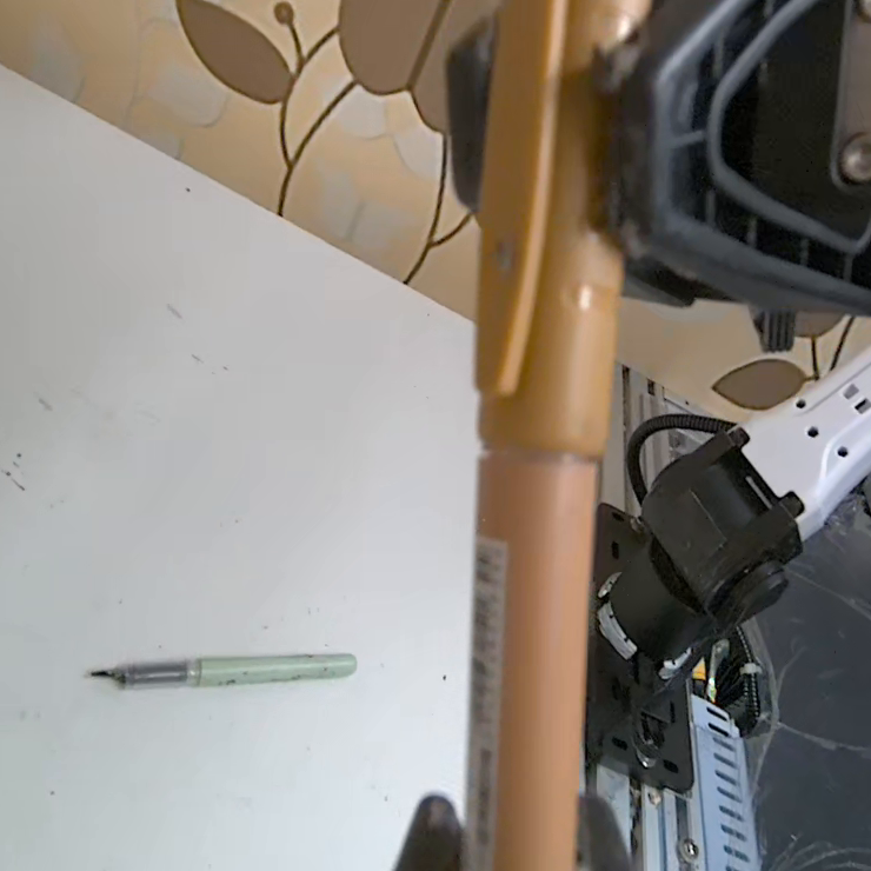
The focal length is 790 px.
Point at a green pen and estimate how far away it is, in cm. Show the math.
Location: (240, 667)
Endpoints: (92, 675), (354, 667)
Span in pixels = sqrt((354 - 92)^2 + (675 - 667)^2) = 262 px
Real span: about 12.2 cm
Distance from the camera = focal length * real span / span in pixels = 790 * 12.2 / 262 = 36.8 cm
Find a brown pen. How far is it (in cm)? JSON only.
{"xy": [526, 642], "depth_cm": 6.9}
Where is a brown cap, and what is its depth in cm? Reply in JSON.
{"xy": [558, 177], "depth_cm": 7.1}
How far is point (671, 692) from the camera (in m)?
0.49
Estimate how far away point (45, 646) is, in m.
0.35
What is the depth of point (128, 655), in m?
0.37
